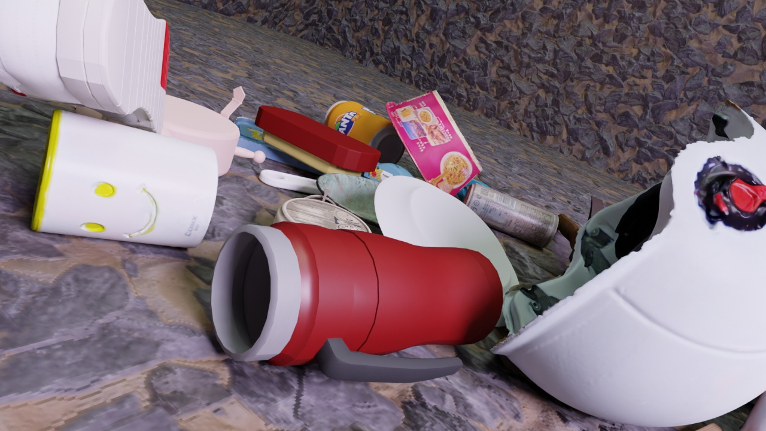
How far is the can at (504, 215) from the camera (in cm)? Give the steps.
Edges: (463, 197), (555, 234)
True size across the line of sight ~ 14.6 cm
Size in the image = sqrt((555 - 463)**2 + (234 - 197)**2) = 99 px
Focal length ~ 550 px
Distance from the camera = focal length * true size / size in the image = 550 * 14.6 / 99 = 81.1 cm
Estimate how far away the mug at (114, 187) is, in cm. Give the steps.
Edges: (42, 167), (215, 204)
True size across the line of sight ~ 12.6 cm
Size in the image = sqrt((215 - 42)**2 + (204 - 167)**2) = 177 px
Distance from the camera = focal length * true size / size in the image = 550 * 12.6 / 177 = 39.2 cm
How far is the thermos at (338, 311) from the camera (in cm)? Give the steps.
Edges: (212, 274), (497, 320)
True size across the line of sight ~ 19.2 cm
Size in the image = sqrt((497 - 212)**2 + (320 - 274)**2) = 289 px
Distance from the camera = focal length * true size / size in the image = 550 * 19.2 / 289 = 36.5 cm
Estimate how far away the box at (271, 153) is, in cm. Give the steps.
Edges: (239, 116), (319, 175)
True size across the line of sight ~ 14.1 cm
Size in the image = sqrt((319 - 239)**2 + (175 - 116)**2) = 99 px
Distance from the camera = focal length * true size / size in the image = 550 * 14.1 / 99 = 78.3 cm
